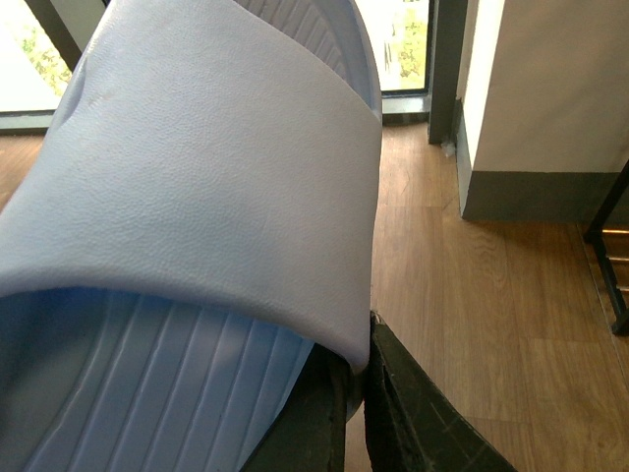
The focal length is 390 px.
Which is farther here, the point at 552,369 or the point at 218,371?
the point at 552,369

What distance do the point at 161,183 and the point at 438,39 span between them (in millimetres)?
807

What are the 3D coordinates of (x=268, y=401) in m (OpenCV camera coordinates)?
(-0.012, 0.044, 0.106)

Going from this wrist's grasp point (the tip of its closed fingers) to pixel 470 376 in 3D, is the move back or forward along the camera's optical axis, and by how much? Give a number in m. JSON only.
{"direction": "forward", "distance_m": 0.470}

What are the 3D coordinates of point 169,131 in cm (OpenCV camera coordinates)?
(-2.6, -2.0, 7.0)

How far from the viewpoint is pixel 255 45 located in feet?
0.284

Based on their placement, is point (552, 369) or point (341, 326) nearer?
point (341, 326)

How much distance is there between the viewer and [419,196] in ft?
2.661

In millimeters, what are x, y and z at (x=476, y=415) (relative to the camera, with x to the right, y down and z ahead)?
(224, 240, 538)

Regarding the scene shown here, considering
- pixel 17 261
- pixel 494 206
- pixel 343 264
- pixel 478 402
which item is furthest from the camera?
pixel 494 206

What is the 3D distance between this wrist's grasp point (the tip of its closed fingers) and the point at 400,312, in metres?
0.573

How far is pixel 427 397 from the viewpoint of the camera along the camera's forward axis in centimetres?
6.9

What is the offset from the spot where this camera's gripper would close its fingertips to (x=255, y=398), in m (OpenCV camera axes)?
(-0.025, 0.022, 0.005)

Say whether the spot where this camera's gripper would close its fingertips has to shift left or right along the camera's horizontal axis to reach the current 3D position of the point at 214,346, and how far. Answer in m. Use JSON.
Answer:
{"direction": "left", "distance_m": 0.038}

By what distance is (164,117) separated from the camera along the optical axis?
0.071 meters

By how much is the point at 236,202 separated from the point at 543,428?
0.606m

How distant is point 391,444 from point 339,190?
0.165ft

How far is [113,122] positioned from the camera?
0.070 m

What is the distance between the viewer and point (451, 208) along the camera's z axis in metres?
0.775

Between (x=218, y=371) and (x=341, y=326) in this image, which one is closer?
(x=341, y=326)

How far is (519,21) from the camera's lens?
48.7 centimetres

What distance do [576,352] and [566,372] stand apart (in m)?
0.037

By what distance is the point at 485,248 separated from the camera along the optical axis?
27.83 inches

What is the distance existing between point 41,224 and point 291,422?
5.1 cm

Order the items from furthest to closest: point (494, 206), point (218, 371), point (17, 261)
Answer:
point (494, 206) > point (218, 371) > point (17, 261)

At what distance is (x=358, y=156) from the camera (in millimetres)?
97

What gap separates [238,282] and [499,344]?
0.626 m
